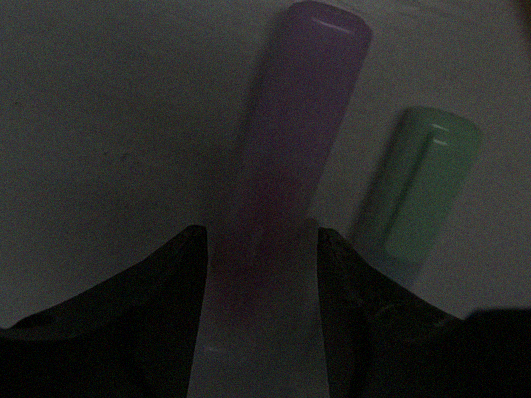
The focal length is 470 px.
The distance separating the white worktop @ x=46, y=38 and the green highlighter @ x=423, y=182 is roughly 11.4 centimeters.
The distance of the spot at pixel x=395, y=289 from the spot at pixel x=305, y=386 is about 10.3 centimeters.
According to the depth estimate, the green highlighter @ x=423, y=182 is 13.6 centimeters from the camera.
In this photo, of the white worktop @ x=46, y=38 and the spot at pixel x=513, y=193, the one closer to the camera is the white worktop @ x=46, y=38.
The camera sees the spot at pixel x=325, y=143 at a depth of 13.0 centimeters.
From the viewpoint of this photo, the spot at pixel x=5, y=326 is 16.4 centimeters away.
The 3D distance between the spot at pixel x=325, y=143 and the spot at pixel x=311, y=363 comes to 8.8 centimeters.
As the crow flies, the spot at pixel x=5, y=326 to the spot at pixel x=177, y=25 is 11.9 centimeters.
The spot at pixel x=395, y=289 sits 9.3 centimeters from the camera.
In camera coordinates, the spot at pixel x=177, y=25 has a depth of 13.0 centimeters.
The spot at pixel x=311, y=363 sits 17.5 centimeters from the camera.
